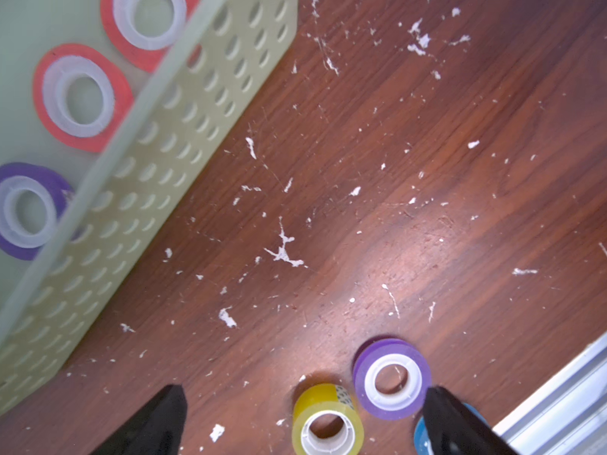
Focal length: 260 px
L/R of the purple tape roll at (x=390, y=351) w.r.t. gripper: Right.
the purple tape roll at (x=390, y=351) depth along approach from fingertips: 6.3 cm.
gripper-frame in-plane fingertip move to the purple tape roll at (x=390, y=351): 5.7 cm right and 5.1 cm down.
